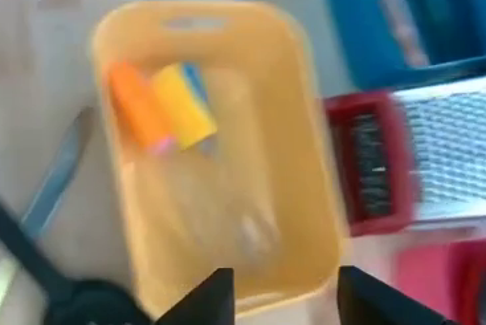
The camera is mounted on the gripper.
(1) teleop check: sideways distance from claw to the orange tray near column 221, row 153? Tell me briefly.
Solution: Roughly 3.8 cm to the left.
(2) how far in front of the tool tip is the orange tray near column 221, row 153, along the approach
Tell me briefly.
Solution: About 25.5 cm, forward only.
